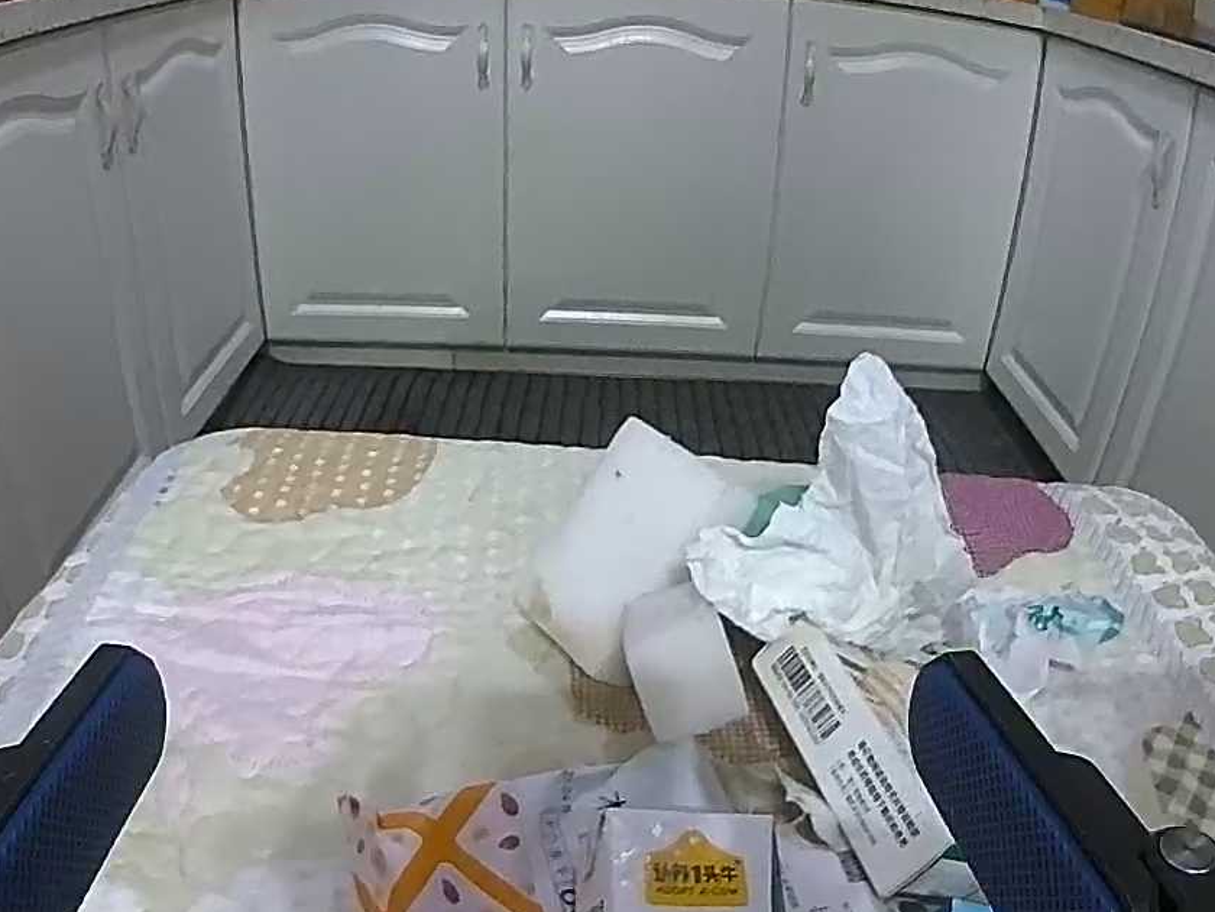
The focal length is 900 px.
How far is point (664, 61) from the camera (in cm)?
133.2
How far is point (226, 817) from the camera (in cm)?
26.7
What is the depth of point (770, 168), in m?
1.414
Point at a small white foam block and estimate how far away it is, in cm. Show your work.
Position in the image: (674, 636)
Endpoints: (632, 677), (727, 647)
Apparent size = sqrt((727 - 632)^2 + (677 - 647)^2) = 100 px
True size ≈ 2.9 cm
Depth = focal length * true size / apparent size = 900 * 2.9 / 100 = 26.1 cm
